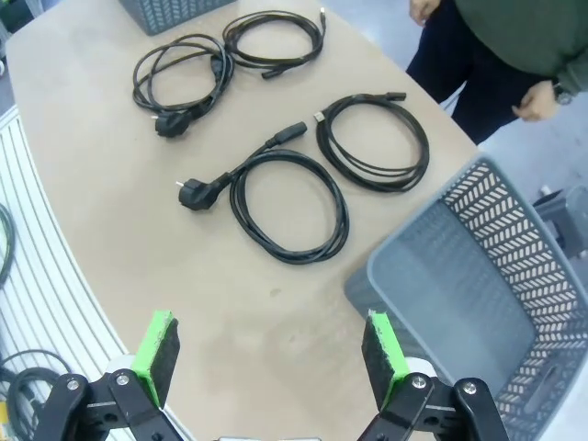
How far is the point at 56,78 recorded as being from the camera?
45.3 centimetres

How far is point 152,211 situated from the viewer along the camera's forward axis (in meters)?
0.406

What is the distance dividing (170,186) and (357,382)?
34.5 cm

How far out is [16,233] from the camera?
0.508m

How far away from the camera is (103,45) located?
482 mm

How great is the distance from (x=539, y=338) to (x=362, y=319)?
11.77 inches

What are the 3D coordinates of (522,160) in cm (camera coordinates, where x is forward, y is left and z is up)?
(157.1, -130.2, 39.1)

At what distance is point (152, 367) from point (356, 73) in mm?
531

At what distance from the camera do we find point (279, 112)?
18.44 inches

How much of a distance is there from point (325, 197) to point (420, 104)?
248mm

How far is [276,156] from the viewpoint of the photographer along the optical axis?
43.7 centimetres

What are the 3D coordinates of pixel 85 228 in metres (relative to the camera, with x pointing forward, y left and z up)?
(0.388, 0.279, 0.001)

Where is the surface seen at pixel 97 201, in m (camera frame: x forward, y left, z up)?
(0.401, 0.267, 0.037)

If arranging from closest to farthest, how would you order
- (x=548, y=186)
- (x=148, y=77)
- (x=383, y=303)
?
1. (x=383, y=303)
2. (x=148, y=77)
3. (x=548, y=186)

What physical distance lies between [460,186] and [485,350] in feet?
0.764

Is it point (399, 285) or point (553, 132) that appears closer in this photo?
point (399, 285)

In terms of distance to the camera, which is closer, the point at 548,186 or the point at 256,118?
the point at 256,118

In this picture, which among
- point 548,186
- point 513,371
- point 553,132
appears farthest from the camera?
point 553,132

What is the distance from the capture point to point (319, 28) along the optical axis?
0.534 m

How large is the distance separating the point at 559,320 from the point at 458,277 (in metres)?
0.177

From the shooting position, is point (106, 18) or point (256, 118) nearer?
point (256, 118)

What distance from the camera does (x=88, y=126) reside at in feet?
1.416

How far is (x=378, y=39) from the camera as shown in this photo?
1.586 metres
